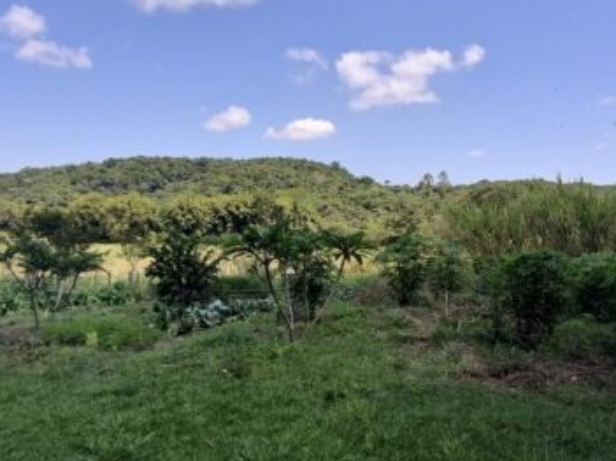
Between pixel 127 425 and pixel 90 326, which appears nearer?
pixel 127 425

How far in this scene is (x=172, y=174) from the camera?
51681 mm

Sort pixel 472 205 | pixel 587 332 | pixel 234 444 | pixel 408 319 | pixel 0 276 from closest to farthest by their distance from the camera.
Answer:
pixel 234 444
pixel 587 332
pixel 408 319
pixel 472 205
pixel 0 276

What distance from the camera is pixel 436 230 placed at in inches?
446

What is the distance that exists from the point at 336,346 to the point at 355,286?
4.50 m

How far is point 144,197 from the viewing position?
40759 millimetres

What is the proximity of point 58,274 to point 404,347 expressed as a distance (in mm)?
5780

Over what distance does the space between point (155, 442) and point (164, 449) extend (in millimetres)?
133

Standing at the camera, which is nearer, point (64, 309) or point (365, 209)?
point (64, 309)

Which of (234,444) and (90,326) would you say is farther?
(90,326)

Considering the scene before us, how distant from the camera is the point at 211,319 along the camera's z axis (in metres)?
8.42

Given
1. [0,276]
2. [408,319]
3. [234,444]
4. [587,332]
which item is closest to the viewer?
[234,444]

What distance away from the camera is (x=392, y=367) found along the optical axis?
17.7 feet

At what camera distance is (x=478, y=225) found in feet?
35.2

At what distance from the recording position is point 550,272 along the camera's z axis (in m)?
5.82

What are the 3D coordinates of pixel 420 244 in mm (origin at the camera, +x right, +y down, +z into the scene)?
(1337, 172, 8494)

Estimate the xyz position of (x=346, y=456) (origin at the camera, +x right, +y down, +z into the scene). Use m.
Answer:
(0.19, 1.13, 3.51)

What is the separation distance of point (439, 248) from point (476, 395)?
3.80 meters

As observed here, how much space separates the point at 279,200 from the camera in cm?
2754

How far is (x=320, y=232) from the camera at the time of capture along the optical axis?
23.8 feet

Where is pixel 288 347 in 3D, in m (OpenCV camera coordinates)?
(-0.16, 0.98, 5.85)

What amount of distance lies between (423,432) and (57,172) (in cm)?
5670

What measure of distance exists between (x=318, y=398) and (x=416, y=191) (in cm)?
2443
